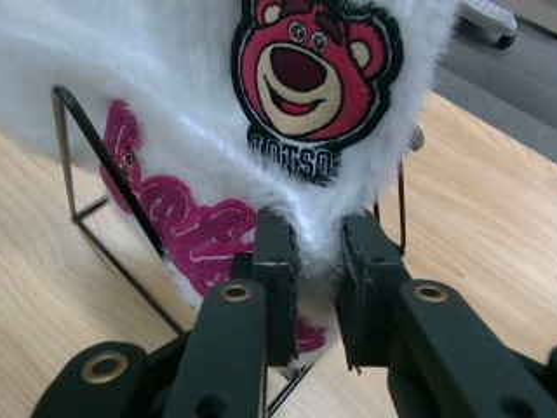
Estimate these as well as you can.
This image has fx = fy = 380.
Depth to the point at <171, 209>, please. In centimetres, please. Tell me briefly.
The point at <171, 209> is at a depth of 10.4 cm.

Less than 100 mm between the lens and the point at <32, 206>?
no

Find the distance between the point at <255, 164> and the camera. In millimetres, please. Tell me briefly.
Measured from the camera, the point at <255, 164> is 92 mm away.

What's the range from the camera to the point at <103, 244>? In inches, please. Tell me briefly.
The range from the camera to the point at <103, 244> is 10.4 in.

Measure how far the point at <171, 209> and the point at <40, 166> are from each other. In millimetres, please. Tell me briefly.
The estimated distance from the point at <40, 166> to the point at <171, 209> is 249 mm.

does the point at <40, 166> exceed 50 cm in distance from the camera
no

